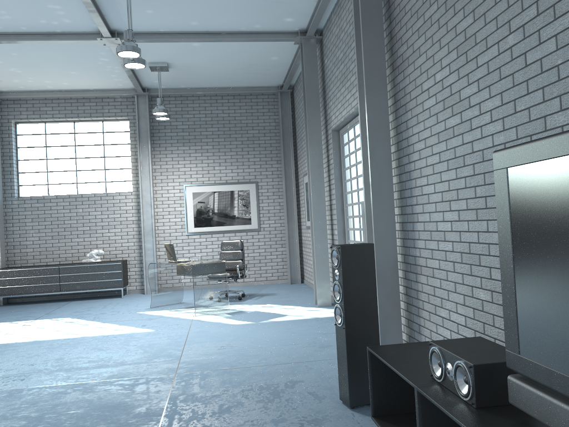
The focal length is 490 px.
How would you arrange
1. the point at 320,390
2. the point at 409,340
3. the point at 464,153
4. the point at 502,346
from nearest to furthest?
the point at 502,346 < the point at 464,153 < the point at 320,390 < the point at 409,340

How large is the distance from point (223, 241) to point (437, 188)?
17.7 ft

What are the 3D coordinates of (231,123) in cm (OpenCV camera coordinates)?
(-108, -183, 1006)

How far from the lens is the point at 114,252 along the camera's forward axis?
9693mm

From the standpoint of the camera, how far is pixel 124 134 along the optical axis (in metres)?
9.97

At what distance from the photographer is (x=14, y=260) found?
9446 mm

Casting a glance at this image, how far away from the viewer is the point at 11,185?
9480 millimetres

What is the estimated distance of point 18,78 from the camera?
8574 mm

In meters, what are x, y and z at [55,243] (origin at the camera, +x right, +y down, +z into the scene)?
(-4.43, 0.59, 9.55)

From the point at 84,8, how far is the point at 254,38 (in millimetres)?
2265

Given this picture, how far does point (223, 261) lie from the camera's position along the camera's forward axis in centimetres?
718

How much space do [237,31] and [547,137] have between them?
20.6 feet

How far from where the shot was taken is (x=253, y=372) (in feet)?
13.3

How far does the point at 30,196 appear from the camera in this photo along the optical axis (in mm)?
9660

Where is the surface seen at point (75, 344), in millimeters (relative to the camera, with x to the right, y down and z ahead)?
(-2325, 1454, 5477)

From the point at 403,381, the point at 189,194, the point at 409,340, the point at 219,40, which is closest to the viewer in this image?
the point at 403,381

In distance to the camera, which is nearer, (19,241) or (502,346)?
(502,346)

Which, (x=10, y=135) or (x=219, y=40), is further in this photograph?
(x=10, y=135)

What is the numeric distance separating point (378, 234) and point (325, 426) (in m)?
1.83

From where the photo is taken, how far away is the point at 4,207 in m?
9.46

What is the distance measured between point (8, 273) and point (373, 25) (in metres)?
7.90

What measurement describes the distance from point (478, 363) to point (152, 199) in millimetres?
8418

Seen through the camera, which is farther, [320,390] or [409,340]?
[409,340]
